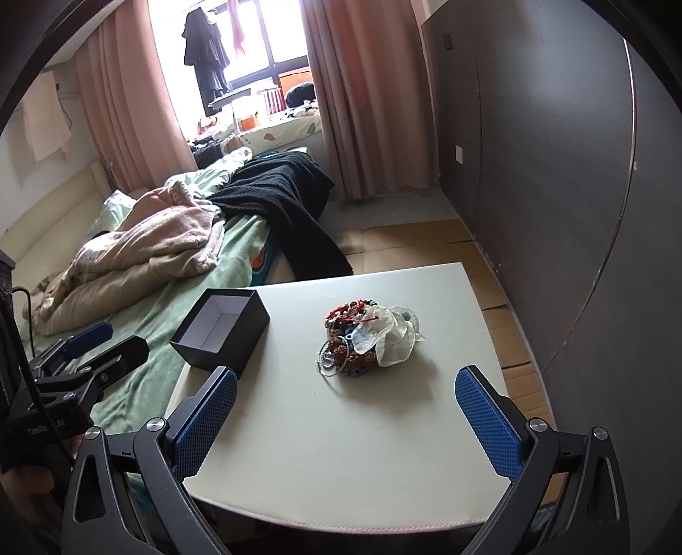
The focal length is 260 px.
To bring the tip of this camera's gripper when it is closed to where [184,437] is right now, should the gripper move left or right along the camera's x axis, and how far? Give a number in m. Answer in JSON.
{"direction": "left", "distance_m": 0.051}

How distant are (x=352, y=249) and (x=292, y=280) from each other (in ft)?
1.47

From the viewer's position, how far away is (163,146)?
4.448 feet

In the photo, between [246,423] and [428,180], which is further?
[428,180]

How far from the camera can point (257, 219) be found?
28.81 inches

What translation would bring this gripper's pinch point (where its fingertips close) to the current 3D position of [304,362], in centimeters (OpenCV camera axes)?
(-5.2, 5.0, 19.5)

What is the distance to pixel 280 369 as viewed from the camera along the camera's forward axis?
0.32m

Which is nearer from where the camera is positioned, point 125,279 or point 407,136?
point 125,279

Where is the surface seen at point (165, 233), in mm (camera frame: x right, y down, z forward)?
(-461, -155, 549)

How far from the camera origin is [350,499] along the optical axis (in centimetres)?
19.1

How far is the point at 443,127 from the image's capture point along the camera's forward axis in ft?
4.04

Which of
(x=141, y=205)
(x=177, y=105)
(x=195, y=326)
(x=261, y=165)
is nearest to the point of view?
(x=195, y=326)

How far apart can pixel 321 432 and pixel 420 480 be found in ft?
0.38

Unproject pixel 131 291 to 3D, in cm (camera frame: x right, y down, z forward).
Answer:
(-53.7, -0.6, 49.9)

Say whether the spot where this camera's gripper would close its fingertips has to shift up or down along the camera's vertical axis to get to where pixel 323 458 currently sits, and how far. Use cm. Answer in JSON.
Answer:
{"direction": "down", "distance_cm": 12.8}

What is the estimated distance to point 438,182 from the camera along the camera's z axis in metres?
1.58

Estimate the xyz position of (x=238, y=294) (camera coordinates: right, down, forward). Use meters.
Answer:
(-0.161, 0.001, 0.373)

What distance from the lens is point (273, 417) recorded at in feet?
0.89

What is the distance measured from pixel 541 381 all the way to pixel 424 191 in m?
1.41

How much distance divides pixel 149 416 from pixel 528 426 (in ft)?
1.46

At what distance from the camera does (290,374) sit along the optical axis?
1.027 feet

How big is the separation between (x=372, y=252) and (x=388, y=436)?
1067 mm

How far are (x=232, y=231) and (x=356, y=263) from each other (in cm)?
63.8

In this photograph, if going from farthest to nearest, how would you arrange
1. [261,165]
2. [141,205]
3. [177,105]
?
[177,105]
[261,165]
[141,205]

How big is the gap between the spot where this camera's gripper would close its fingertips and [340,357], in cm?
16.8

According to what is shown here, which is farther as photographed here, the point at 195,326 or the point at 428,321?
the point at 195,326

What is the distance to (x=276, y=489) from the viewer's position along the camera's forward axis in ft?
0.67
